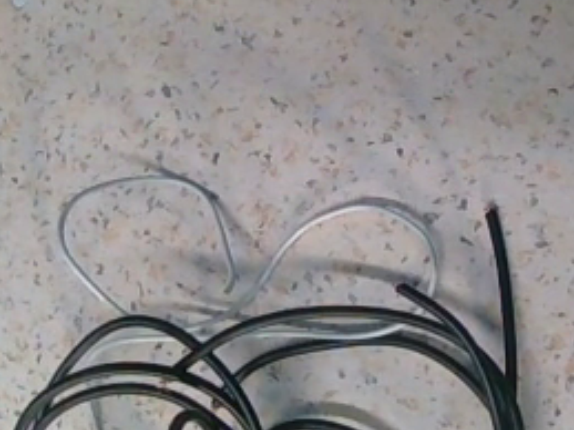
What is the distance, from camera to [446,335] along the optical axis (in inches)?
8.95

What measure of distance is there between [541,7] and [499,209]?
0.058m

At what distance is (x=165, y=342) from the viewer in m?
0.275

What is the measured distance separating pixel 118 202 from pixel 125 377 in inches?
2.15

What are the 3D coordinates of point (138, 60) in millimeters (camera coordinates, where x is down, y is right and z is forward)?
(-51, -48, 289)

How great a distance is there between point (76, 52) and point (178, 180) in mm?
63

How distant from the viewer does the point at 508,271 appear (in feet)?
0.765

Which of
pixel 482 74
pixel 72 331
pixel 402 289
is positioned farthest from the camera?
pixel 72 331

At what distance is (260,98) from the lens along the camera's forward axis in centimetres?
26.9

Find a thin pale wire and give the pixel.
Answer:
[154, 178]

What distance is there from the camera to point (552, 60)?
23.3 cm

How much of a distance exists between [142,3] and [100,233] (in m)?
0.077

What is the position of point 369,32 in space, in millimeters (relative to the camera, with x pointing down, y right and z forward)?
(-55, 25, 257)

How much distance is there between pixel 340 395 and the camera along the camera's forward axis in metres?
0.251

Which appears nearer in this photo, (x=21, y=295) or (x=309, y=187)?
(x=309, y=187)

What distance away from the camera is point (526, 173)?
0.234 meters

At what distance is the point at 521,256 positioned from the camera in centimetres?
23.3

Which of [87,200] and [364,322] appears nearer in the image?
[364,322]
